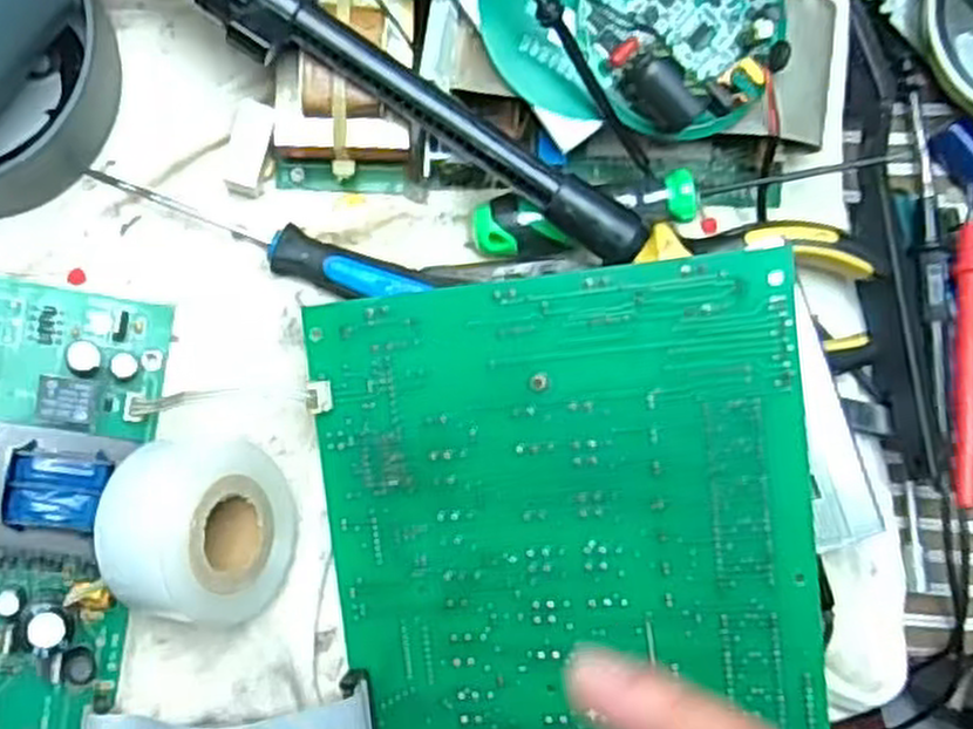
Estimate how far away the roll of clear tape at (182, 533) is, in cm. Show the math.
Opposite edges: (92, 532), (298, 532)
True size ≈ 6.8 cm
Size in the image = 298 − 92 = 206 px
Focal length ≈ 930 px
Distance = focal length × true size ÷ size in the image = 930 × 6.8 ÷ 206 = 30.7 cm
